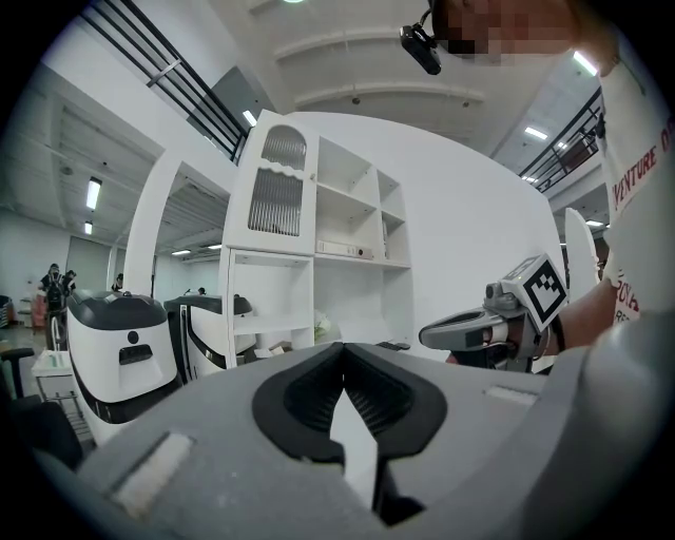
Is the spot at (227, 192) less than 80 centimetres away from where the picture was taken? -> No.
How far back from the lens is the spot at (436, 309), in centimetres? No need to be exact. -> About 87 centimetres.
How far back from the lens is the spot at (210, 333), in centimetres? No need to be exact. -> About 82 centimetres.
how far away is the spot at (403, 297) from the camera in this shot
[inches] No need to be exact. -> About 39 inches.
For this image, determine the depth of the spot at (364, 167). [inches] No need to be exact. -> About 35 inches.
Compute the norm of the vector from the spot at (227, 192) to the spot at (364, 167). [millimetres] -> About 1813 millimetres.
